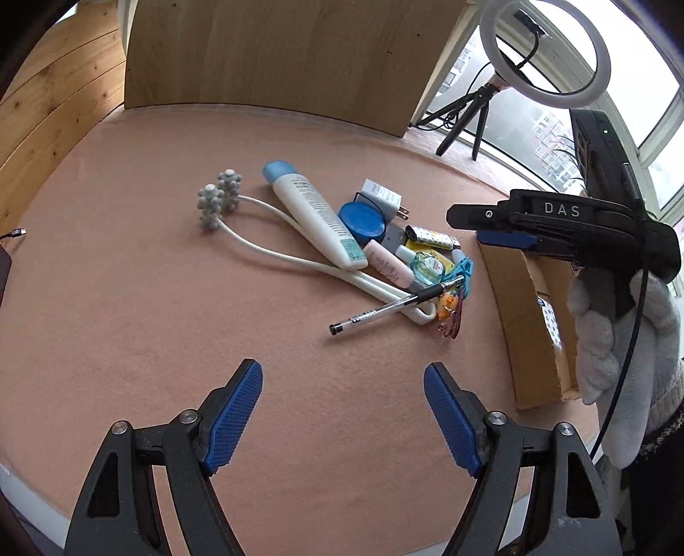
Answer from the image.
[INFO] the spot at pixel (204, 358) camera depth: 17.0 cm
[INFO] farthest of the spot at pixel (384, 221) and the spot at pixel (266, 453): the spot at pixel (384, 221)
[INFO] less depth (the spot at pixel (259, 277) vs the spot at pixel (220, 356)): the spot at pixel (220, 356)
